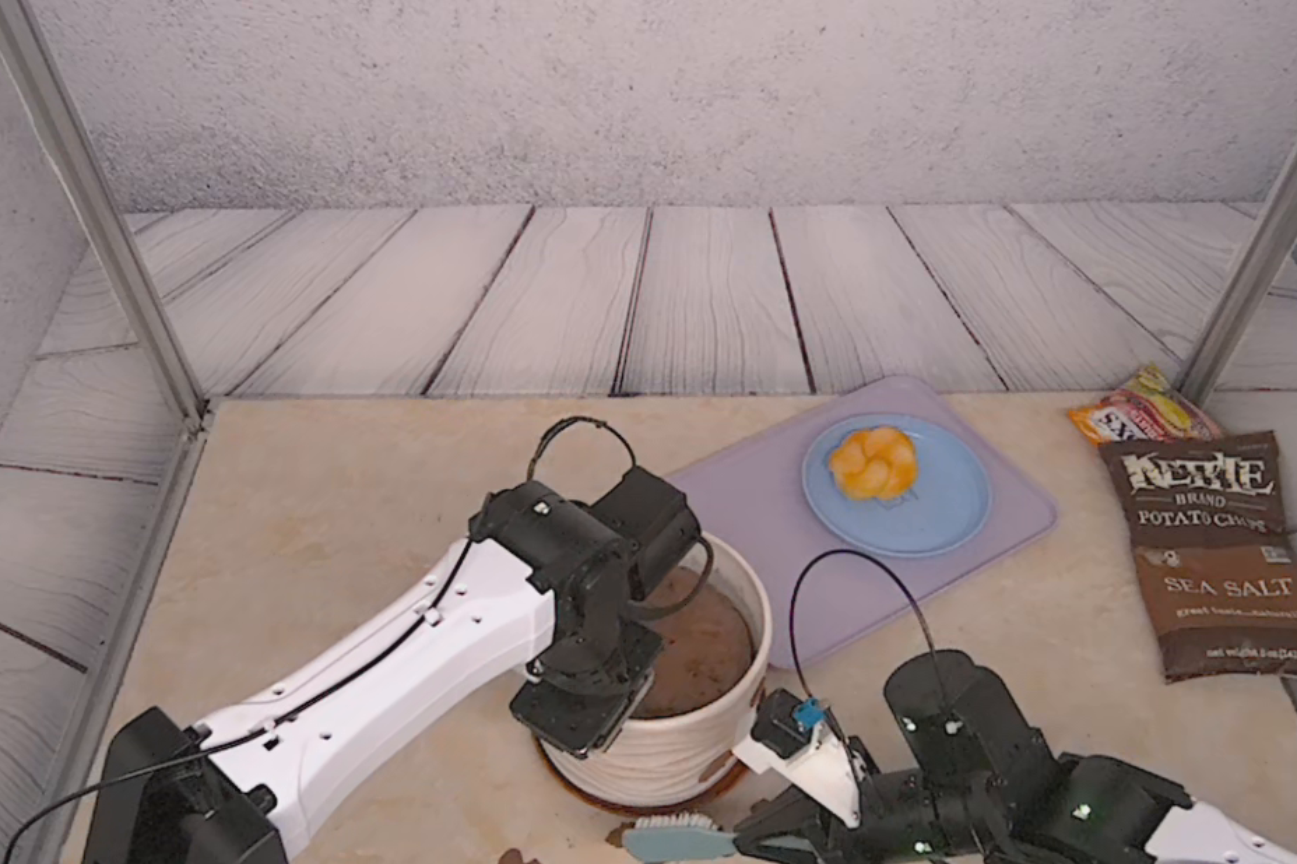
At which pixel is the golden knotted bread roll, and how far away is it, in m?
(874, 464), 1.123 m
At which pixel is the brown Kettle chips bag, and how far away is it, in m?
(1202, 515), 1.073 m
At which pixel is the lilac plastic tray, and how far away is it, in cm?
(1012, 510), 111.9 cm
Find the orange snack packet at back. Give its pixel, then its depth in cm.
(1145, 407), 118.0 cm
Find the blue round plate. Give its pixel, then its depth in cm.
(946, 506), 112.6 cm
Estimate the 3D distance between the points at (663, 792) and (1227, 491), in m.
0.674
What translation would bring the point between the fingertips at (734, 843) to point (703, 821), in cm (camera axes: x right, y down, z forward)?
-2.0, -0.7, 2.6
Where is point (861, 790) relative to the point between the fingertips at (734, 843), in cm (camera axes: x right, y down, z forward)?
7.6, -5.6, -6.2
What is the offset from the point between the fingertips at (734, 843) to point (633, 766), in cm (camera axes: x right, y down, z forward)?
-7.0, -2.6, 10.3
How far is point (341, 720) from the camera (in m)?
0.479
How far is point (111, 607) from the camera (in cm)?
110.3
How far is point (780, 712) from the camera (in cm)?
65.5
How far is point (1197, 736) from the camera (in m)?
0.965
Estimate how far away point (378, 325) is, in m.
1.191
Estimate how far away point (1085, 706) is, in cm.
98.8
